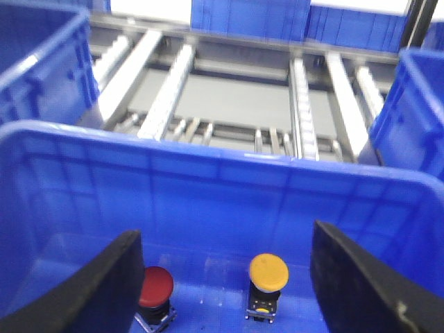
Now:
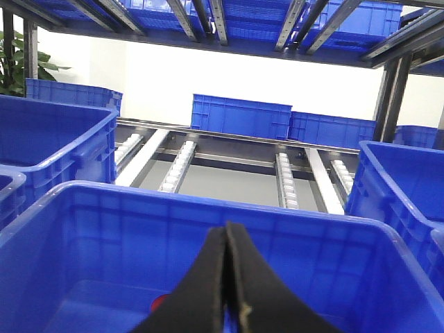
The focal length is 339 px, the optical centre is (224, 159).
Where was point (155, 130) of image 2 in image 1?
[144, 32]
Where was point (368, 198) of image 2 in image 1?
[402, 125]
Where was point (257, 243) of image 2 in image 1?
[265, 199]
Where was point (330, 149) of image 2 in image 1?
[355, 56]
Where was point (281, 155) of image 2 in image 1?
[296, 64]
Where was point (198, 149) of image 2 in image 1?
[198, 55]
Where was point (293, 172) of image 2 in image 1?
[310, 84]
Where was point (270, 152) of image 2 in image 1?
[283, 58]
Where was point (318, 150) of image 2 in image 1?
[341, 58]
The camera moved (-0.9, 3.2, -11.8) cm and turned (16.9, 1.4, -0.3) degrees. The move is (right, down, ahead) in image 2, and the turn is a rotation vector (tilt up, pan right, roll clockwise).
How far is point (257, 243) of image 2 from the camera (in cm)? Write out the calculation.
In image 1: (265, 199)
Lens distortion: small
Corrected for the turn = (265, 199) rotated by (-16.9, -1.4, 0.3) degrees = (259, 307)
Shift in y = 307 - 243 = 64 px
Pixels from centre = 307 - 159 = 148 px
Depth = (focal length * move down - pixels from centre * move ahead) / shift = (339 * 3.2 - 148 * (-11.8)) / 64 = (1084.8 - (-1746.4)) / 64 = 2831.2 / 64 = 44.2 cm
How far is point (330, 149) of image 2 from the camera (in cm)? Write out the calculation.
In image 1: (355, 56)
Lens distortion: small
Corrected for the turn = (355, 56) rotated by (-16.9, -1.4, 0.3) degrees = (340, 160)
Shift in y = 160 - 149 = 11 px
Pixels from centre = 160 - 159 = 1 px
Depth = (focal length * move down - pixels from centre * move ahead) / shift = (339 * 3.2 - 1 * (-11.8)) / 11 = (1084.8 - (-11.8)) / 11 = 1096.6 / 11 = 99.7 cm
